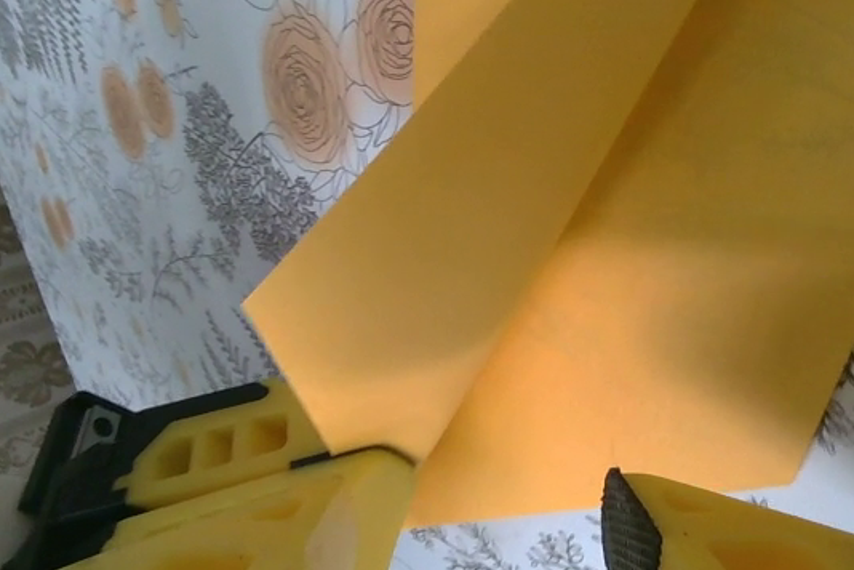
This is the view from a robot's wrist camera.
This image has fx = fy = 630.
**Question:** Exercise: find the lateral displacement from the fingertips to the thin orange-yellow paper sheet located at [674, 346]. Measure in meters. Reply in plain English.
**Answer:** From here, 0.034 m right.

**Question:** To line the tool tip up with the thin orange-yellow paper sheet located at [674, 346], do you move up or down in the image? Reply in plain English.
**Answer:** Up, in the camera frame.

